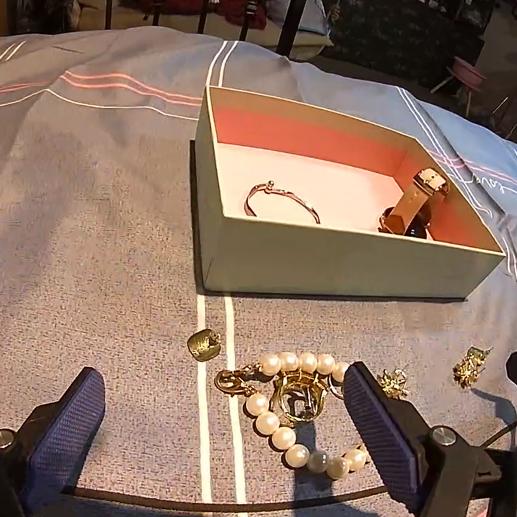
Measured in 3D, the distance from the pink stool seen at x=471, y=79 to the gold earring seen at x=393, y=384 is 123.2 inches.
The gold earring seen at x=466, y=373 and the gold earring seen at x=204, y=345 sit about 6.4 inches from each other.
